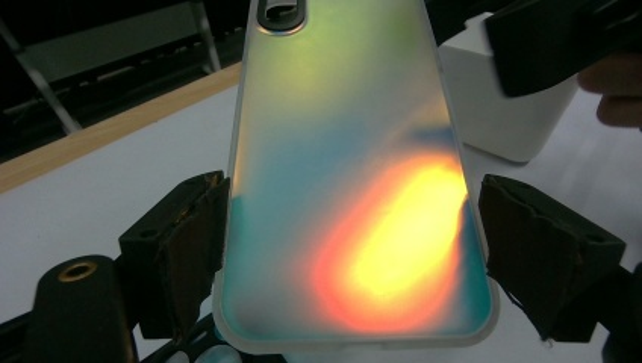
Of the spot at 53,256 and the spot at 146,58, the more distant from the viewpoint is the spot at 146,58.
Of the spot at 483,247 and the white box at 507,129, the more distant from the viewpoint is the white box at 507,129.
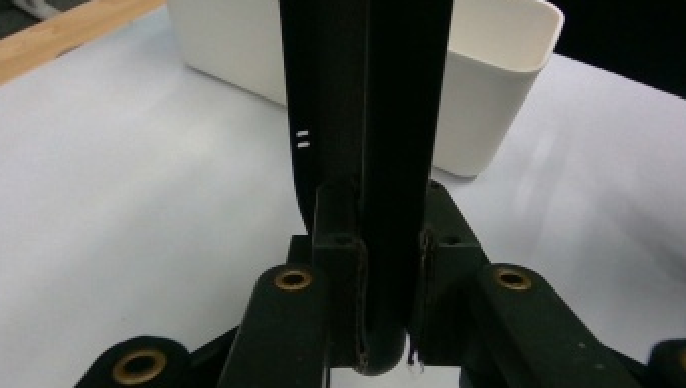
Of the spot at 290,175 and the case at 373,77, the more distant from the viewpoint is the spot at 290,175.
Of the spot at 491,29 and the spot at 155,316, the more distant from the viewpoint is the spot at 491,29.
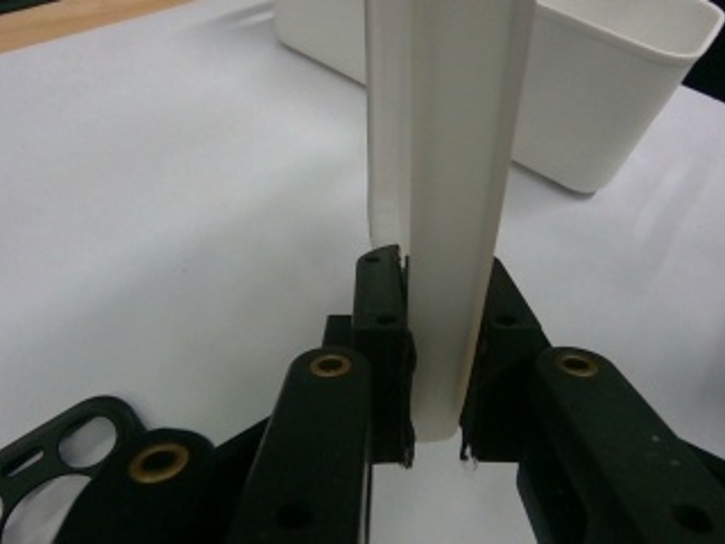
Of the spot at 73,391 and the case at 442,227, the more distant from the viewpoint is the spot at 73,391.
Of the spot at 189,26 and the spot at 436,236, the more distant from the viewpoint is the spot at 189,26.
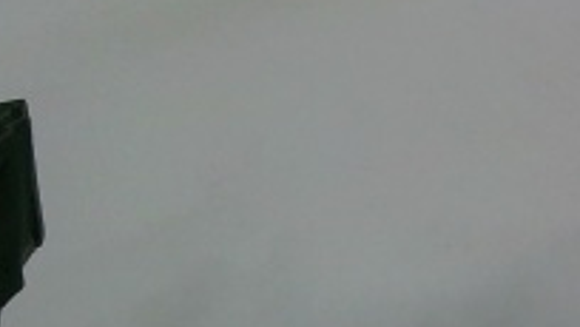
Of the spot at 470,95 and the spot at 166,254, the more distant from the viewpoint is the spot at 470,95.
